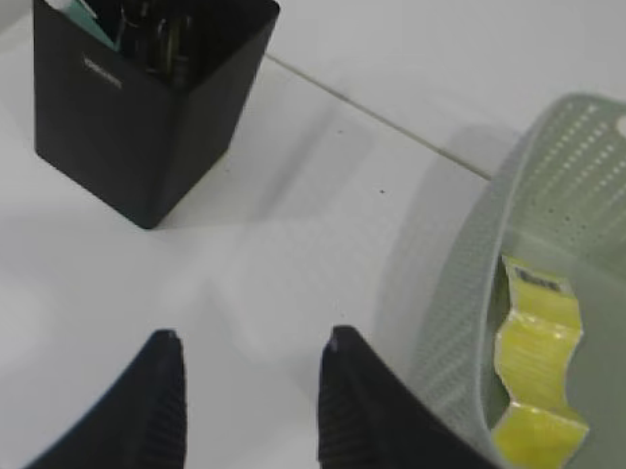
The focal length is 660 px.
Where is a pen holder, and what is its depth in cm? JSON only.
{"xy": [135, 139], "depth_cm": 27.4}
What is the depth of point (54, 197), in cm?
32.1
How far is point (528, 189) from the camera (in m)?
0.361
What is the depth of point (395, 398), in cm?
9.1
